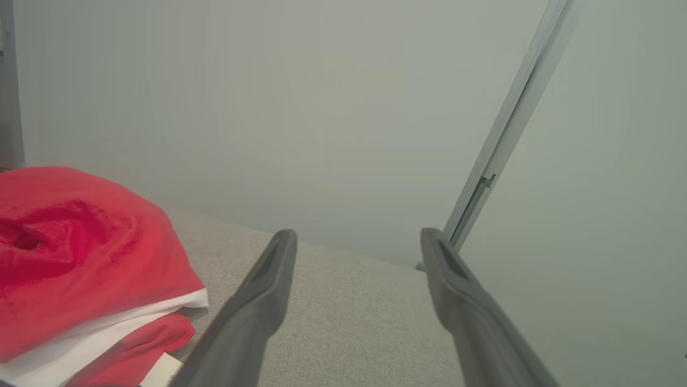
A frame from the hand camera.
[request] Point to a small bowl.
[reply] No small bowl in this image
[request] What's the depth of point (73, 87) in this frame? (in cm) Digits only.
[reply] 65.2
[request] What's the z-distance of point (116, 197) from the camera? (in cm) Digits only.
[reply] 29.5
